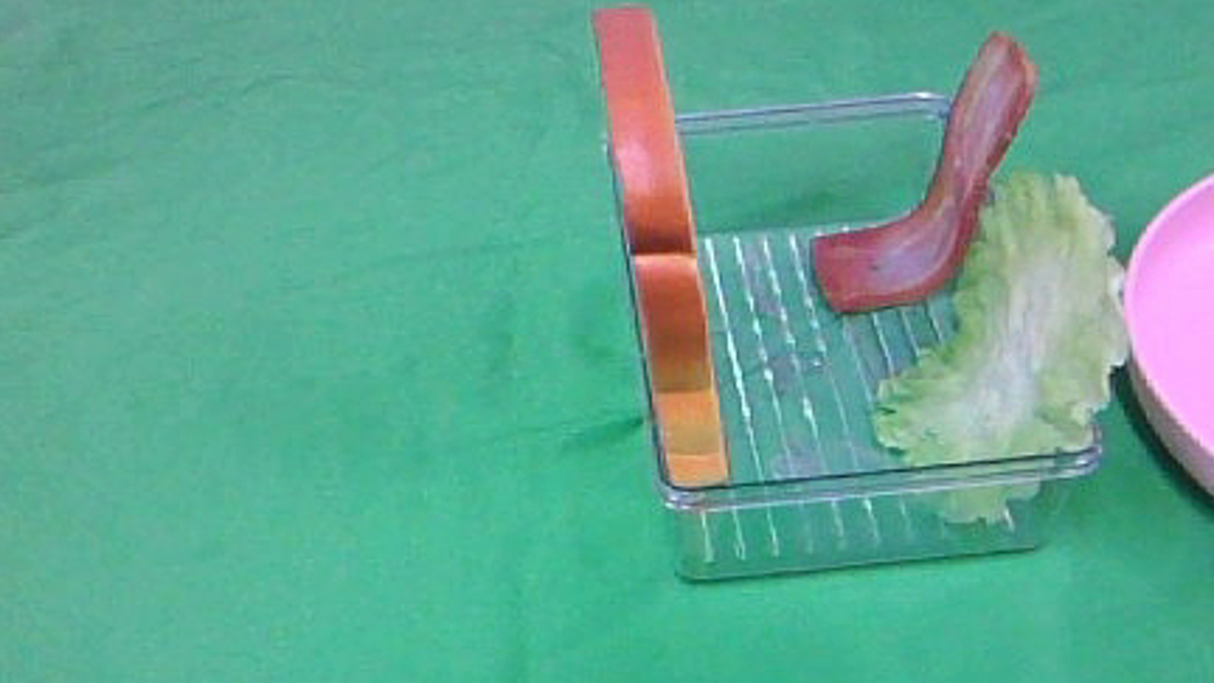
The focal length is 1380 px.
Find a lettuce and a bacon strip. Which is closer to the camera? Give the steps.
Lettuce: at (1018, 378), depth ≈ 45.1 cm
Bacon strip: at (895, 262), depth ≈ 53.5 cm
Comparison: 45.1 < 53.5
Closer to the camera: lettuce
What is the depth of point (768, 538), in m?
0.432
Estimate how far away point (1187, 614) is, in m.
0.430
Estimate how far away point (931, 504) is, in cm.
42.5
